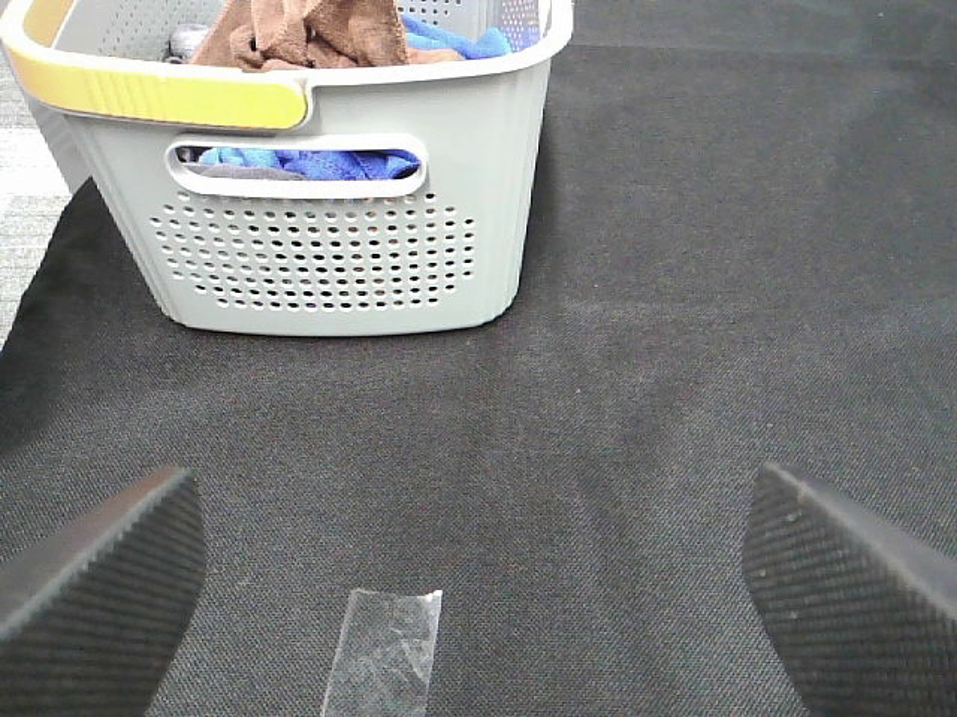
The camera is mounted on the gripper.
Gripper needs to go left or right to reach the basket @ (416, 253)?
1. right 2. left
2.
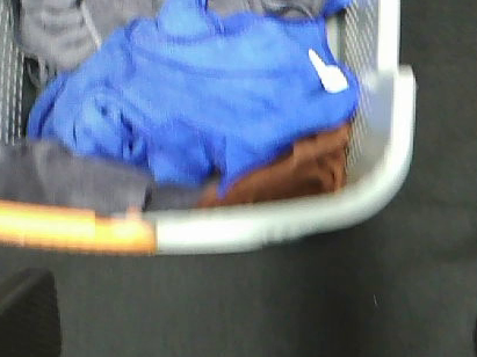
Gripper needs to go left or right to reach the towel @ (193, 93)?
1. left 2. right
1.
